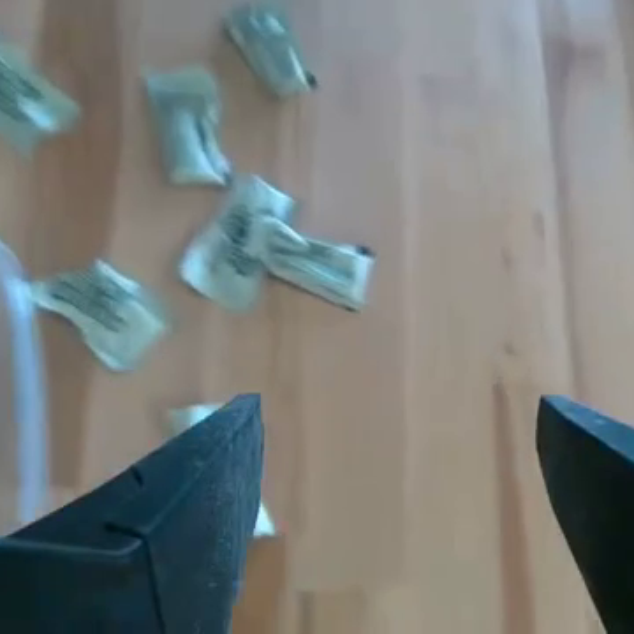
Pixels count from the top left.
Prompt: how far sideways is the thin packet at x=182, y=90 from the tool tip
Response: 0.093 meters left.

Prompt: Which direction, up or down in its own view, must the hand go to point right at the thin packet at x=182, y=90?
Response: Up, in its own frame.

